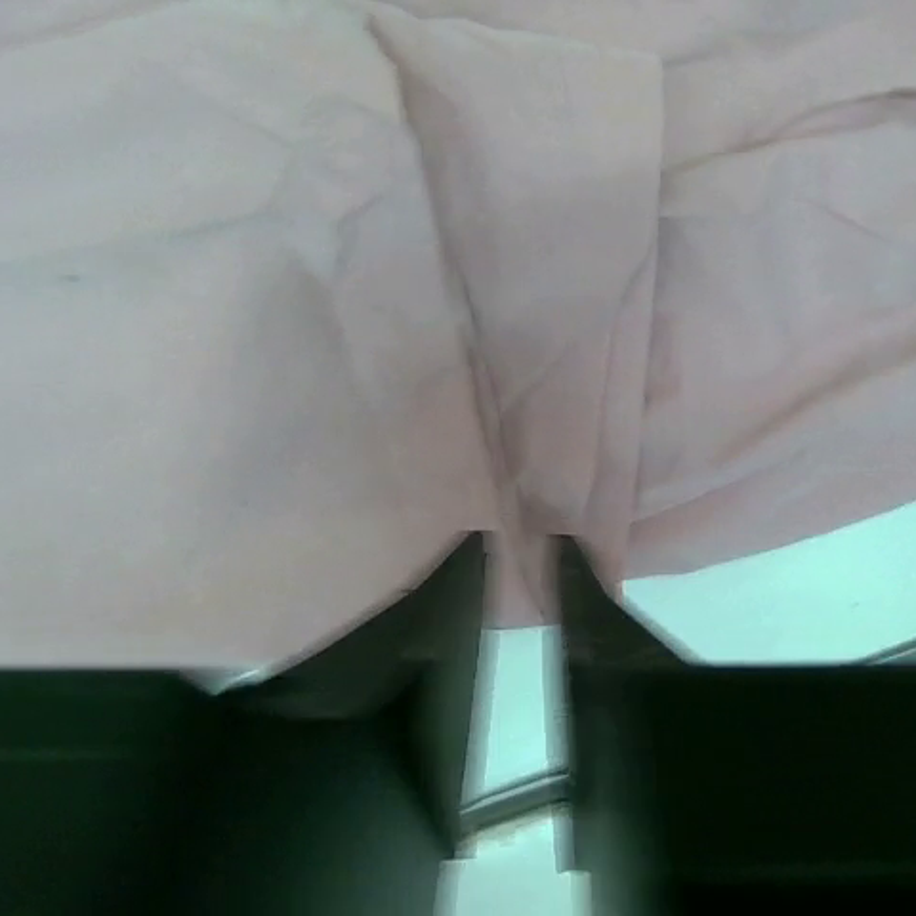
- how far sideways is the fabric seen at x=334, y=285 from the tool tip
(in centimetres)
= 7.3 to the left
- Compute the distance along the gripper's forward axis from the finger tips to the fabric. (in centimetres) Leave out the unit.
= 14.2
